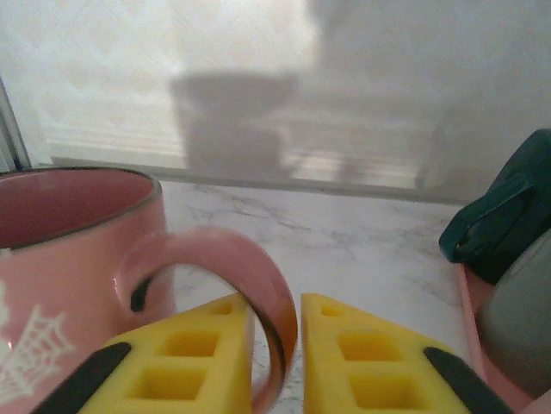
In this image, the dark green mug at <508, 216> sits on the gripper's right.
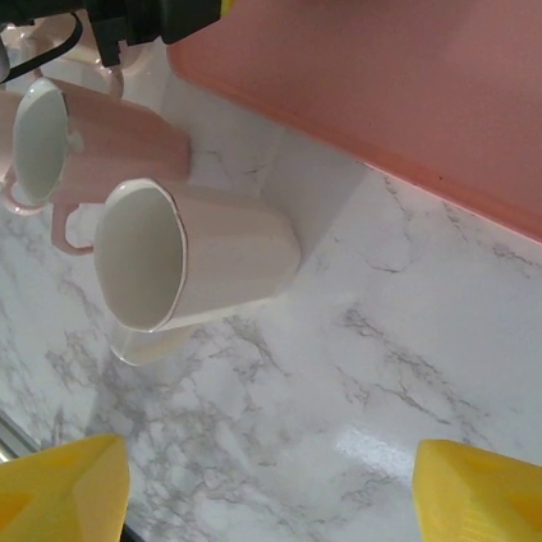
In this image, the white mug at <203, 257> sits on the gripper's left.
